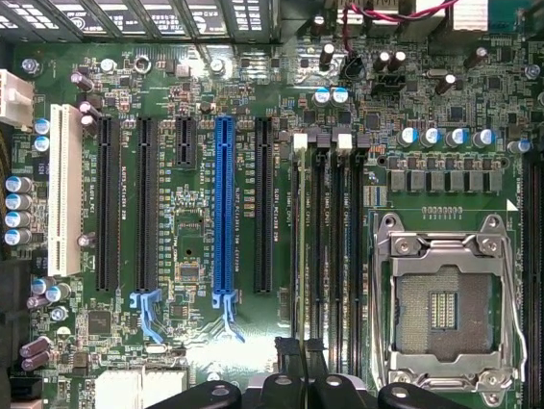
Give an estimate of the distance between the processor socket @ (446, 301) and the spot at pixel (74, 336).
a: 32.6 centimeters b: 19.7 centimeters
b
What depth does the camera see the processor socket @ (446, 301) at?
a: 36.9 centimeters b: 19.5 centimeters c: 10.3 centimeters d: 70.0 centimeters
b
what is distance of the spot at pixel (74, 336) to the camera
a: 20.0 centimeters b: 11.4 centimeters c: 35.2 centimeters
a
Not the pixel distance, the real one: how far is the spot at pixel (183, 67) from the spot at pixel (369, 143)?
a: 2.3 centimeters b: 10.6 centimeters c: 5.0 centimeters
b
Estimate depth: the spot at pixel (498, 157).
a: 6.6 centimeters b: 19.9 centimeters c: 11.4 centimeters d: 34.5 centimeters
b
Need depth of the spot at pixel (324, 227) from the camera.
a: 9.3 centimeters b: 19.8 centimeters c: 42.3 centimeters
b
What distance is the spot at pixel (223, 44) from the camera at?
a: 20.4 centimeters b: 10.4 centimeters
a
